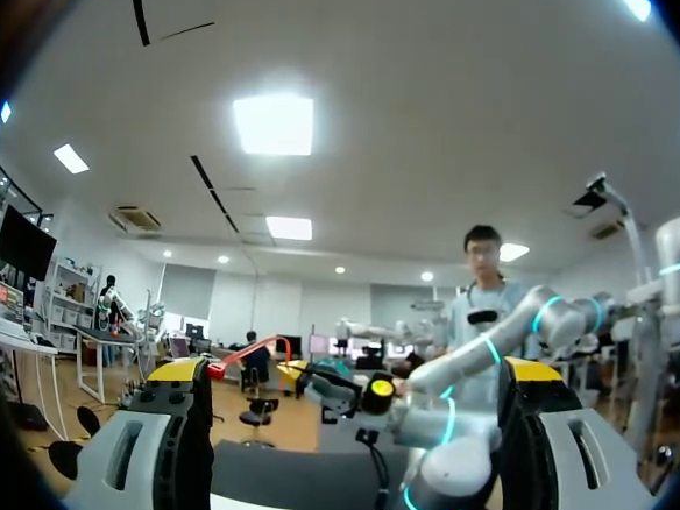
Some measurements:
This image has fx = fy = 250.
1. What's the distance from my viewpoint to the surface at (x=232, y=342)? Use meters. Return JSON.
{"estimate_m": 4.70}
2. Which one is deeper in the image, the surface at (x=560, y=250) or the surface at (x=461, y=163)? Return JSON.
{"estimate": "surface at (x=560, y=250)"}
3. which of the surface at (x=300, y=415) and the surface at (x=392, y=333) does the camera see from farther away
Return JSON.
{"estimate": "surface at (x=300, y=415)"}
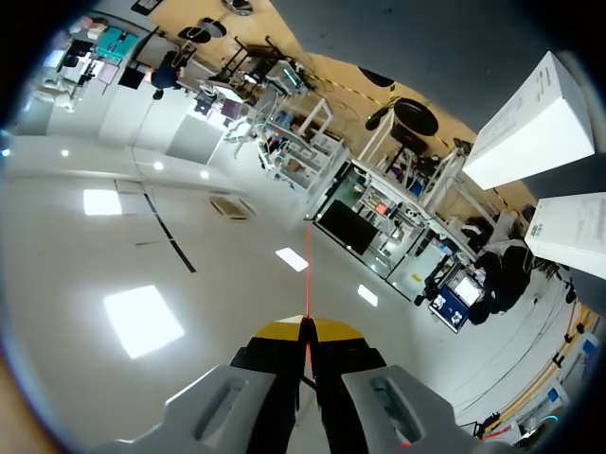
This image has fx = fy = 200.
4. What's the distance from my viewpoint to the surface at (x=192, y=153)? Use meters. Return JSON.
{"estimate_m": 4.92}
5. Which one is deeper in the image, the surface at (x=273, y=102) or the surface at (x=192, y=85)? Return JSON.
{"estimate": "surface at (x=192, y=85)"}
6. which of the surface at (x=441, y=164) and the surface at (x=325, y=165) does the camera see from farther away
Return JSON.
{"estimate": "surface at (x=325, y=165)"}
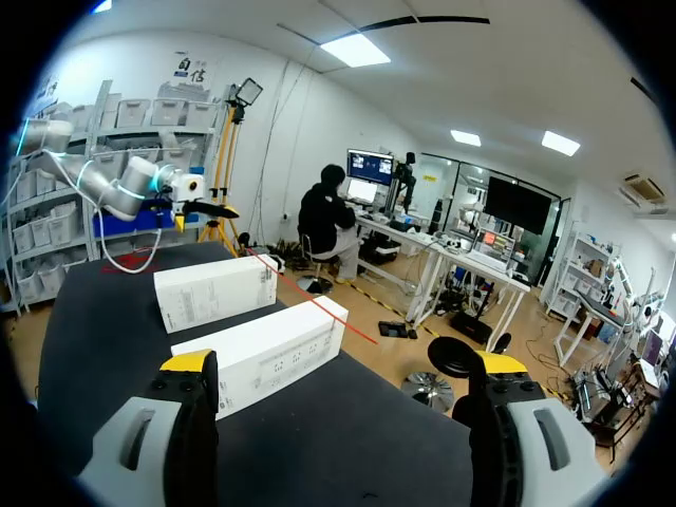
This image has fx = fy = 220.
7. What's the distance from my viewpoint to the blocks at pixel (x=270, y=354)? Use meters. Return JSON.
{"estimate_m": 0.26}
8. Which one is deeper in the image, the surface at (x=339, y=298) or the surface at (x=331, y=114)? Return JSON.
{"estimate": "surface at (x=331, y=114)"}
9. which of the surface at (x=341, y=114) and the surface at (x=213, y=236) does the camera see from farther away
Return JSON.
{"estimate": "surface at (x=341, y=114)"}
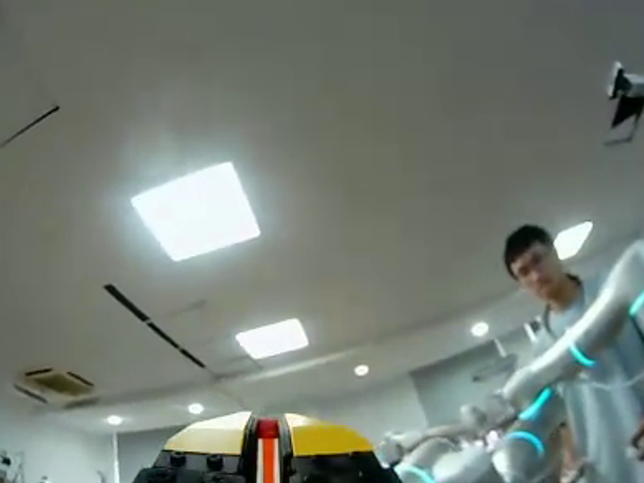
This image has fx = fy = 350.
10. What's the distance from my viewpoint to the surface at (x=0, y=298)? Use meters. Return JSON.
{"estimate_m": 1.85}
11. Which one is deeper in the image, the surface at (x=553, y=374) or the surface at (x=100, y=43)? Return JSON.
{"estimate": "surface at (x=100, y=43)"}
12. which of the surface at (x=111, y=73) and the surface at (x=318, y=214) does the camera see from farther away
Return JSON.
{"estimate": "surface at (x=318, y=214)"}
